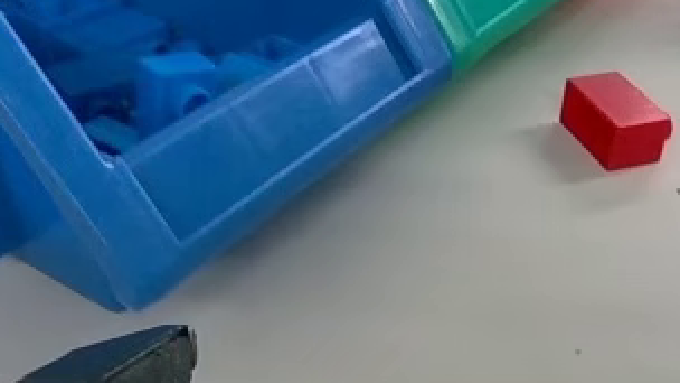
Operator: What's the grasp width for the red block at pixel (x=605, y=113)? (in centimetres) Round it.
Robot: 2
